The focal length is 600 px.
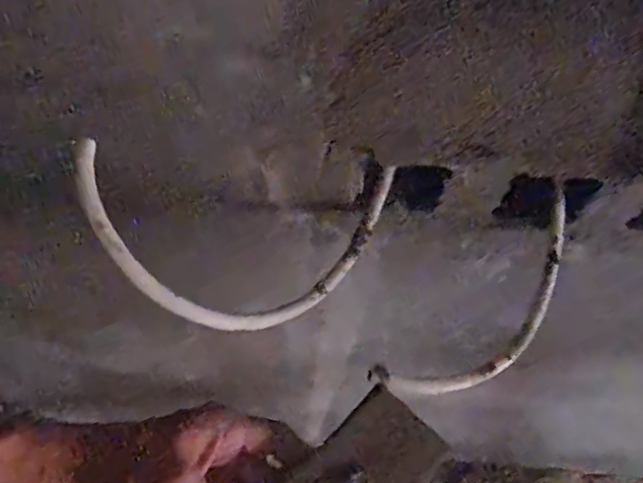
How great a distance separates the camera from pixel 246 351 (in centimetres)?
79.6

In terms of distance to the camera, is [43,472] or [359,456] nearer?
[43,472]

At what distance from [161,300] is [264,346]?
18.15 inches

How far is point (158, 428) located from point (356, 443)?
0.119 metres

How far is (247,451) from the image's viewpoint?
365mm

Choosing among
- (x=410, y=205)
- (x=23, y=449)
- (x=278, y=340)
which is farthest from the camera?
(x=278, y=340)

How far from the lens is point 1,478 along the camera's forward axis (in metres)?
0.316

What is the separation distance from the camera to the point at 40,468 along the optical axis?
326 millimetres

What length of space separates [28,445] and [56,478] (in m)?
0.024

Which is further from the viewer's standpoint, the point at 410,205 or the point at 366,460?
the point at 410,205

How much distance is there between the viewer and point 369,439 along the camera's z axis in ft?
1.216

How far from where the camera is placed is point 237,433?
0.365 metres

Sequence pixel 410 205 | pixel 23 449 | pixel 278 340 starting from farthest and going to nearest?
pixel 278 340 → pixel 410 205 → pixel 23 449

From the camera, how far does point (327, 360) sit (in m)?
0.795

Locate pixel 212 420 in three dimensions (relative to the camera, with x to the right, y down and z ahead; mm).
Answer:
(-65, 107, 361)

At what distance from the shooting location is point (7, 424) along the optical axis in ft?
1.046

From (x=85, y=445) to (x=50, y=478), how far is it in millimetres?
23

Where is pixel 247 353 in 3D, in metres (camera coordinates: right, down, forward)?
(-0.097, 0.148, 0.797)

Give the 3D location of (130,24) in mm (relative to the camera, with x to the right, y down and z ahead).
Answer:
(-76, -86, 239)

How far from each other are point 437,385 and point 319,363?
0.405m

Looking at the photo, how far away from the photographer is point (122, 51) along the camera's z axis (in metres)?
0.253

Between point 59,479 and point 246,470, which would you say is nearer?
point 59,479
